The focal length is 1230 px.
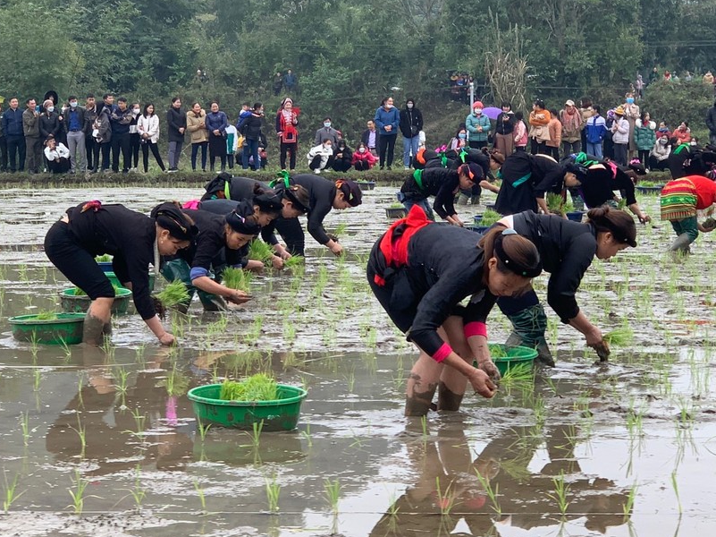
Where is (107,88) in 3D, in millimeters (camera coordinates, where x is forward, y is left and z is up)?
(46830, 9486, 6827)

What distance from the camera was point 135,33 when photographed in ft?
161

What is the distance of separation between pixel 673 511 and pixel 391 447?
4.78ft

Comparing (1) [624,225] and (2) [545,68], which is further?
(2) [545,68]

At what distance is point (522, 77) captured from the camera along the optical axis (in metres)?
42.2

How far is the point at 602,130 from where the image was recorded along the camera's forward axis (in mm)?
26725

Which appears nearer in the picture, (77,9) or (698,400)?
(698,400)

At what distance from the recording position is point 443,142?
44.9 metres

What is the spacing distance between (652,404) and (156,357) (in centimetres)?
320

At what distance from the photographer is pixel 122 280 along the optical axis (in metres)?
8.35

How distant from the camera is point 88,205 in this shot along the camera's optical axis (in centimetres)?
815

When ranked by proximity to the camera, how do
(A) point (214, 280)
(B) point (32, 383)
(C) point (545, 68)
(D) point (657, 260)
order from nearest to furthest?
(B) point (32, 383) → (A) point (214, 280) → (D) point (657, 260) → (C) point (545, 68)

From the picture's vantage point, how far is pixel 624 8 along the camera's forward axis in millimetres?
47274

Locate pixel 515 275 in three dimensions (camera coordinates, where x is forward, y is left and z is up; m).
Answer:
(5.49, -0.70, -0.03)

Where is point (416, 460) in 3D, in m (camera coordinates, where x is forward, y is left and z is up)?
(5.61, -0.26, -0.87)

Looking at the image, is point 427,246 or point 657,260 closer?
point 427,246

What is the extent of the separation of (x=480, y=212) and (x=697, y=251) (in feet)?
17.4

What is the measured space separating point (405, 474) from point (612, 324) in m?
4.29

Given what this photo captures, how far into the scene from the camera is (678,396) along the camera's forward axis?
273 inches

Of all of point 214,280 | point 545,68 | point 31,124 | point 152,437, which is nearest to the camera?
point 152,437

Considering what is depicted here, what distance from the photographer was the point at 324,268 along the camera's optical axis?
12243 millimetres

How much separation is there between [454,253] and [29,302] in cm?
551

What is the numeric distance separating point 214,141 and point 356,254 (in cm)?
1402
